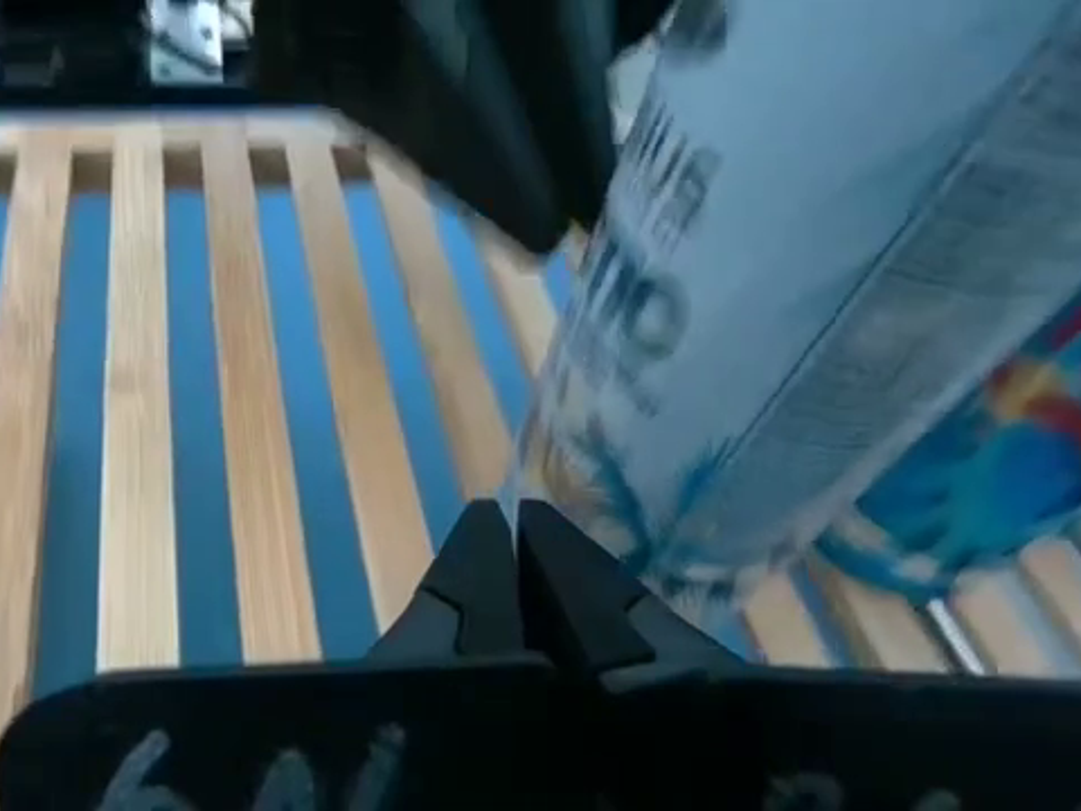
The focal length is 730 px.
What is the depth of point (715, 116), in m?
0.083
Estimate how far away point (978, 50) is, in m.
0.062
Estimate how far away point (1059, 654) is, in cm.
16.8
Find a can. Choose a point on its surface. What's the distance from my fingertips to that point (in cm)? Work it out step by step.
Where the fingertips would meet: at (520, 532), depth ≈ 10.9 cm
Can: at (881, 188), depth ≈ 7.2 cm
Forward = object depth − fingertip depth = 7.2 − 10.9 = -3.7 cm
Right of the fingertips ≈ 3.3 cm
Down from the fingertips ≈ -4.1 cm
Distance = √(forward² + right² + down²) = √((-3.7)² + 3.3² + (-4.1)²) = 6.4 cm
